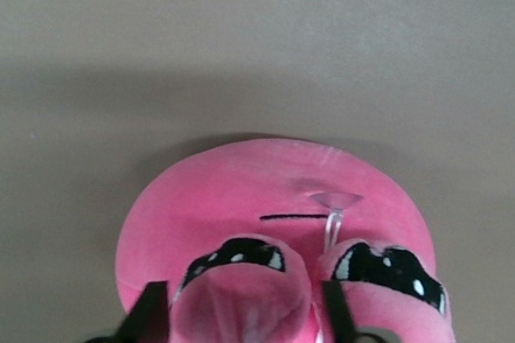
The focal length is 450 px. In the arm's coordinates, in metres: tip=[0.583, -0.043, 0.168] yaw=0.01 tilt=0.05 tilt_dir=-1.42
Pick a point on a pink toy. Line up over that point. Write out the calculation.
Pink toy: at (249, 223)
Going straight down, the gripper lands at: (243, 302)
Gap right in the image ≈ -0.001 m
Gap up in the image ≈ 0.000 m
Image right, in the arm's axes = (cos(yaw), sin(yaw)) = (cos(0.01), sin(0.01)) = (1.000, 0.010)
Image up, in the arm's axes = (-sin(yaw), cos(yaw)) = (-0.010, 1.000)
Move = gap right × image right + gap up × image up = -0.001 × (1.000, 0.010) + 0.000 × (-0.010, 1.000) = (-0.001, 0.000) m
Goal = tip + move = (0.583, -0.043) + (-0.001, 0.000) = (0.582, -0.043) m
Length of the move = √((-0.001)² + 0.000²) = 0.001 m
Already lined up (within 0.02 m)? 0.001 < 0.02, so yes
